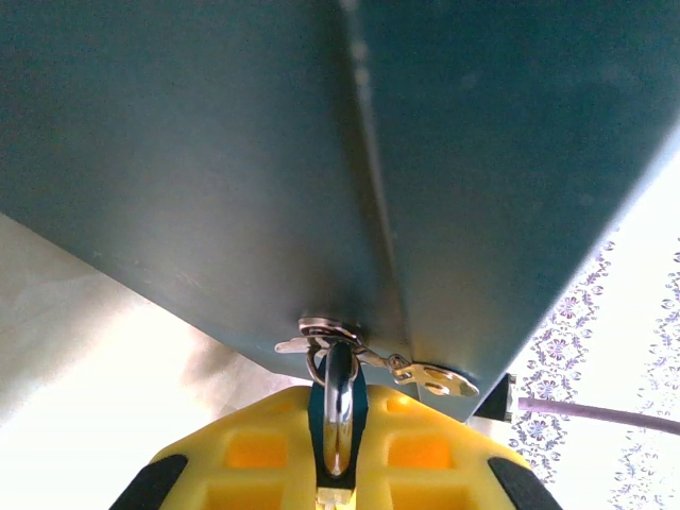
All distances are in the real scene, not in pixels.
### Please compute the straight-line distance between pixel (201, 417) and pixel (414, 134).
134 millimetres

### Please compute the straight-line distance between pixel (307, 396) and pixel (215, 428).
21 millimetres

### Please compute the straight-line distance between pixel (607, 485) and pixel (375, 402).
657 millimetres

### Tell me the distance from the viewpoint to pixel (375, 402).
83 millimetres

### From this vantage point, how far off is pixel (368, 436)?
69 millimetres

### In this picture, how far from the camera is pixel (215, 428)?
71 millimetres

